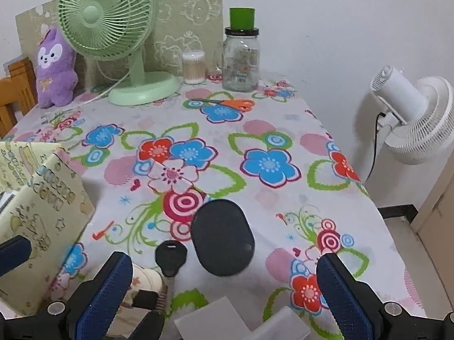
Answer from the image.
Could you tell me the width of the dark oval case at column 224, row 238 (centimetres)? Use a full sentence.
The dark oval case at column 224, row 238 is approximately 6 centimetres in width.

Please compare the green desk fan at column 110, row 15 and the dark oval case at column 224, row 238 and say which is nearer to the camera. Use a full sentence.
Between the dark oval case at column 224, row 238 and the green desk fan at column 110, row 15, the nearer to the camera turns out to be the dark oval case.

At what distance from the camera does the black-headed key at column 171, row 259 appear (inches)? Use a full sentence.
From the lens, the black-headed key at column 171, row 259 is about 9 inches away.

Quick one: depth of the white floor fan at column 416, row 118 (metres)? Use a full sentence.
The white floor fan at column 416, row 118 appears at a camera distance of 0.52 metres.

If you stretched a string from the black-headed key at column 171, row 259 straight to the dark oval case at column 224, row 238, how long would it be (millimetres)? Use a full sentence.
In the real scene, the black-headed key at column 171, row 259 and the dark oval case at column 224, row 238 are separated by 55 millimetres, point to point.

